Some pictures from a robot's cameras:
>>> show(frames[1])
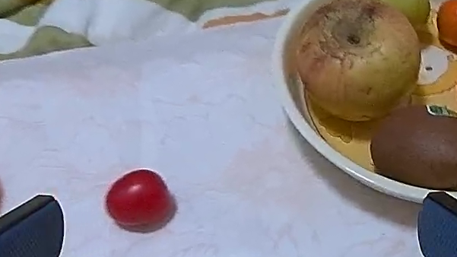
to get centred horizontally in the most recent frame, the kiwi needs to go left.
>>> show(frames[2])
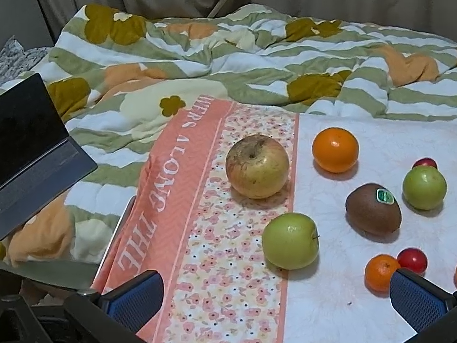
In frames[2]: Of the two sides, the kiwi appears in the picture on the right.
